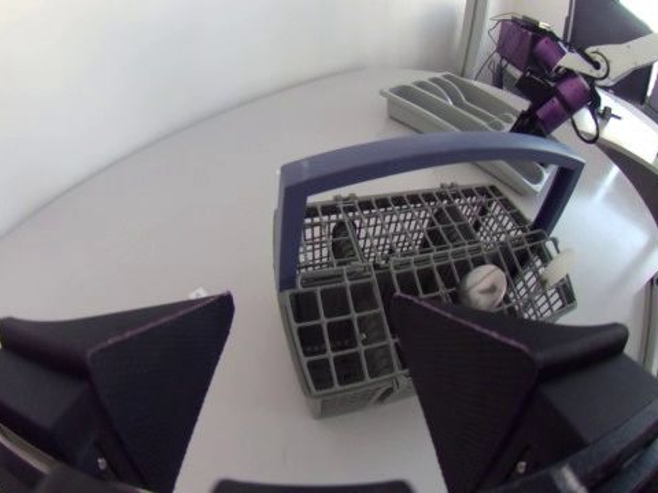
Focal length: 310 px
What's the distance from my viewpoint to the basket at [346, 336]?
A. 3.4in
B. 1.6in
C. 15.1in
D. 7.2in
D
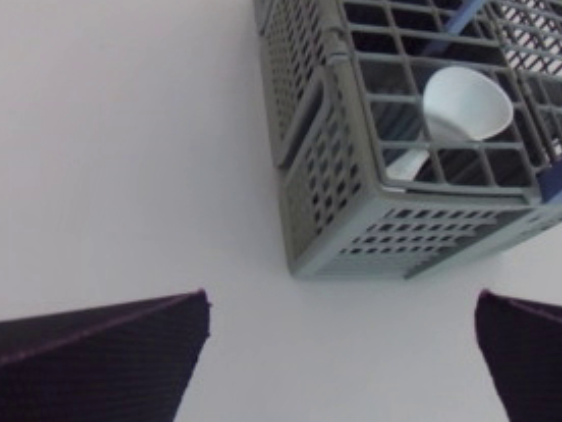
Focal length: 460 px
What's the distance from my viewpoint to the basket at [328, 147]?
A. 13.8in
B. 6.9in
B
